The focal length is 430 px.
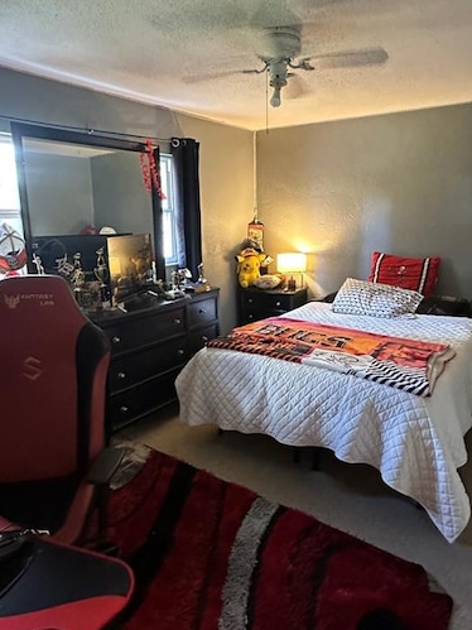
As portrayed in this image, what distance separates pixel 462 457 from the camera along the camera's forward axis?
206cm

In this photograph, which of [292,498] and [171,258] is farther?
[171,258]

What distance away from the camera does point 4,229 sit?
266 cm

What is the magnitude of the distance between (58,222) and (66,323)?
55.2 inches

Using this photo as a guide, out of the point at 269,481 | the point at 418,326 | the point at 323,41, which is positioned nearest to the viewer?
the point at 323,41

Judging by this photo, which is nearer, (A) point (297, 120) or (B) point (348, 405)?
(B) point (348, 405)

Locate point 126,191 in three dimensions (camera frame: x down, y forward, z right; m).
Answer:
(-0.96, 3.27, -0.82)

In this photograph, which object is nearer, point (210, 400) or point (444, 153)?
point (210, 400)

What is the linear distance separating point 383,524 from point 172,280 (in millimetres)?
2380

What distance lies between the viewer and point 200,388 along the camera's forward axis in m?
2.69

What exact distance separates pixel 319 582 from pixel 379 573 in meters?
0.25

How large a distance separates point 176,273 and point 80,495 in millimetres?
2370

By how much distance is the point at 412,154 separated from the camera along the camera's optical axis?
364 centimetres

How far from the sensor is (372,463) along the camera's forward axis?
2.13 m

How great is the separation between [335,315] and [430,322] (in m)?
0.72

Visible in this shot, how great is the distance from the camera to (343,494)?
7.58 feet

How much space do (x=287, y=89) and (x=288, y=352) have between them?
180 cm

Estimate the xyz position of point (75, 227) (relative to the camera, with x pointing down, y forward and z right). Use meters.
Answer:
(-0.61, 2.99, -1.10)

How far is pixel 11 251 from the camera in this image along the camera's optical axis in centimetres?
270

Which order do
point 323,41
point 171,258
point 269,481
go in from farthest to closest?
point 171,258 → point 269,481 → point 323,41

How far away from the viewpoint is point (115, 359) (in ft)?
9.36

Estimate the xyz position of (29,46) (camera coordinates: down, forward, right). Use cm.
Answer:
(-139, 217, -105)

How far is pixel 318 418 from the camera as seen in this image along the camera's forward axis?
2282mm
